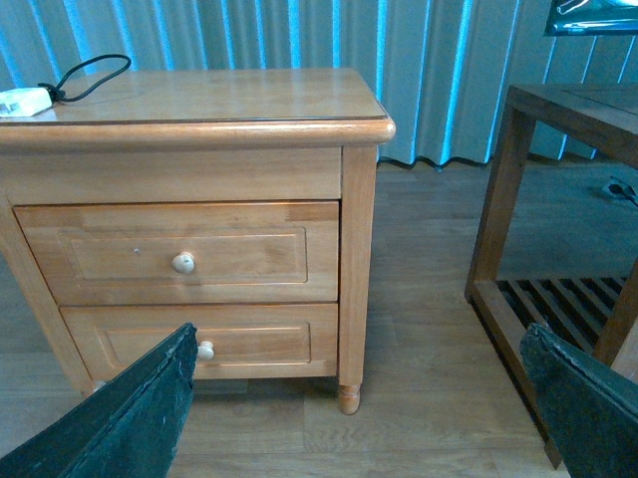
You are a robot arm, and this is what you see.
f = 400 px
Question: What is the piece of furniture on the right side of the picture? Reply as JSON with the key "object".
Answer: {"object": "dark wooden table or rack with a slatted lower shelf"}

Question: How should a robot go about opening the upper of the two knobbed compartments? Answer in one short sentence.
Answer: Grip the round knob firmly and pull it straight outward, slowly.

Question: Given pixel (430, 380) and pixel (261, 297), return the one farther from the camera.
Answer: pixel (430, 380)

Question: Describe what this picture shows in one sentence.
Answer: A light wooden cabinet with round-knobbed drawers stands on a grey-brown wood-look floor in front of a blue curtain-like backdrop, with a dark wooden piece of furniture with a slatted lower shelf on the right.

Question: Determine whether pixel (51, 123) or pixel (84, 261) is closer to the camera.
Answer: pixel (51, 123)

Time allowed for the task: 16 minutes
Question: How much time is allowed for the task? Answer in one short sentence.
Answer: The time allowed is 16 minutes.

